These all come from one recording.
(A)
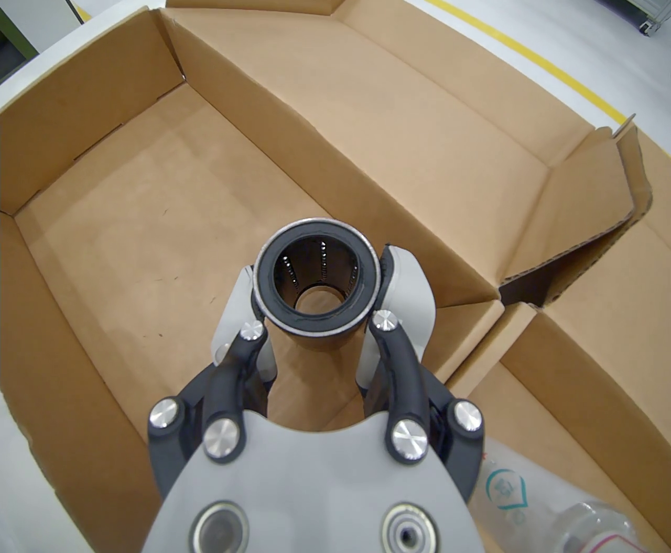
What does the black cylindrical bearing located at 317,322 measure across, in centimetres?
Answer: 5.2
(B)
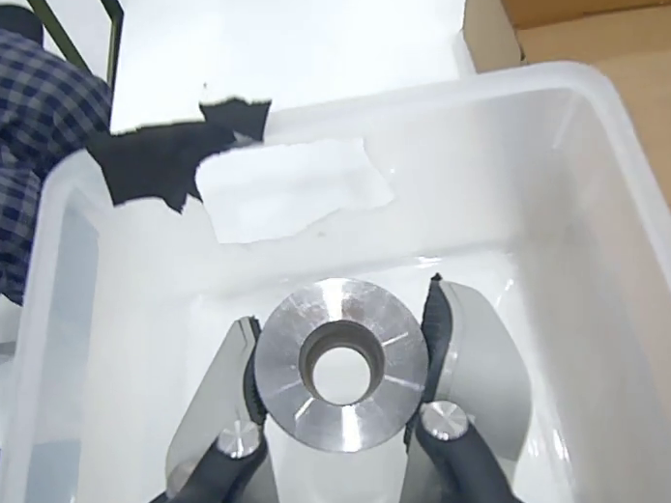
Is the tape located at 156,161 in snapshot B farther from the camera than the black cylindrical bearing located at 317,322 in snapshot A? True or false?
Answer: True
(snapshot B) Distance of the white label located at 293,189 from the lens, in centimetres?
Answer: 18.3
